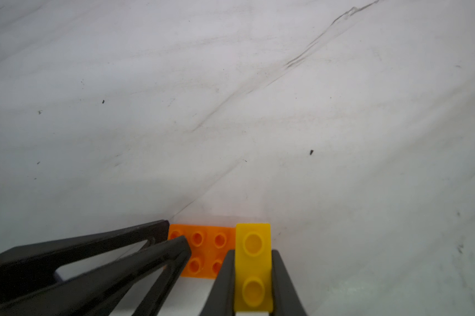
### How wide is the small yellow lego brick seen at 253,298, for grasping purposes? Tell me briefly.
0.6 inches, roughly.

### Quick one: the orange brick seen at 211,240 or the small yellow lego brick seen at 253,298, which is farther out from the camera? Answer in a sentence.
The orange brick is further away.

